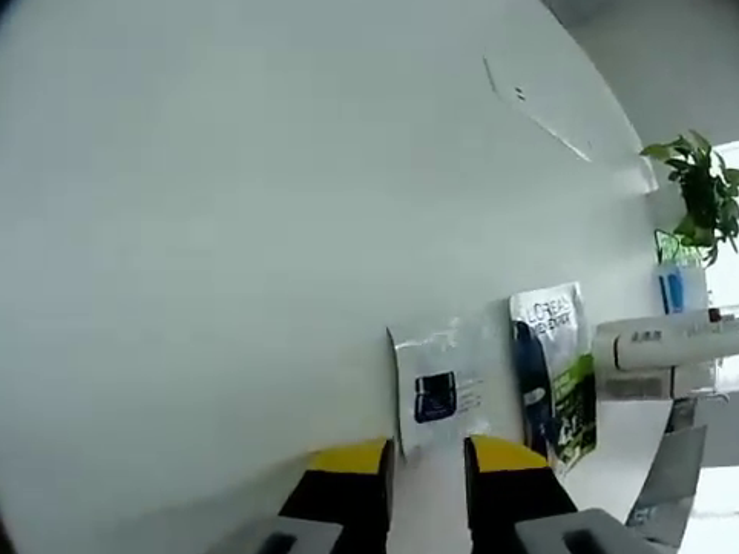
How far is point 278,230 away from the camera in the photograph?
0.109 metres

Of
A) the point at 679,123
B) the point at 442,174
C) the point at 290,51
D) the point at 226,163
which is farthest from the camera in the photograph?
the point at 679,123

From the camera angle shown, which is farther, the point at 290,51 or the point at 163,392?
the point at 290,51

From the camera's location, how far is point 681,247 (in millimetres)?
593

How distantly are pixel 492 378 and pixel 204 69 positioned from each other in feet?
0.648

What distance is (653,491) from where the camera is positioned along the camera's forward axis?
28.52 inches

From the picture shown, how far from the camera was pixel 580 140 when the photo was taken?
0.328 meters

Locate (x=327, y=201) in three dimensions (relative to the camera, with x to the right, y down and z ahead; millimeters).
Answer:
(-17, -28, 121)

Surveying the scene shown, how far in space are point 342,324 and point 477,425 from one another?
0.288 ft

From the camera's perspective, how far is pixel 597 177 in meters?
0.338

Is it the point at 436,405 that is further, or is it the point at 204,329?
the point at 436,405

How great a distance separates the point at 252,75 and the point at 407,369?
0.453 ft

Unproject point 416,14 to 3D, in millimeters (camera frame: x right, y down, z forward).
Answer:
(24, -196, 182)

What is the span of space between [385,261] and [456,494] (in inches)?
4.54

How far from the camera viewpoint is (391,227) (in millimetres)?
135

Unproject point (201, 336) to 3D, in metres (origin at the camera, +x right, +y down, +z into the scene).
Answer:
(-0.052, 0.017, 0.089)

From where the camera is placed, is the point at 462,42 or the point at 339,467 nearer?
the point at 339,467

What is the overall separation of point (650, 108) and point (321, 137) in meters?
2.633

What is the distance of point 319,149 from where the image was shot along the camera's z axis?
0.123 m

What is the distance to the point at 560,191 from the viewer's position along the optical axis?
24.7 centimetres

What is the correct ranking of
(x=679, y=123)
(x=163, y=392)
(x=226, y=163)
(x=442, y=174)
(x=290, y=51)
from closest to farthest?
1. (x=163, y=392)
2. (x=226, y=163)
3. (x=290, y=51)
4. (x=442, y=174)
5. (x=679, y=123)

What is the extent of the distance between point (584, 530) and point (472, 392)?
10.1 cm

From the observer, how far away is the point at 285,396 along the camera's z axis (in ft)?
0.326
